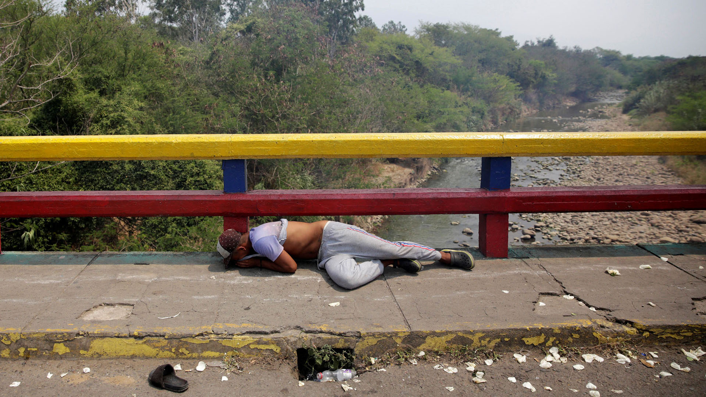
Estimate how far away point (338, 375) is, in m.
2.75
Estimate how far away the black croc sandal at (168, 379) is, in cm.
254.3
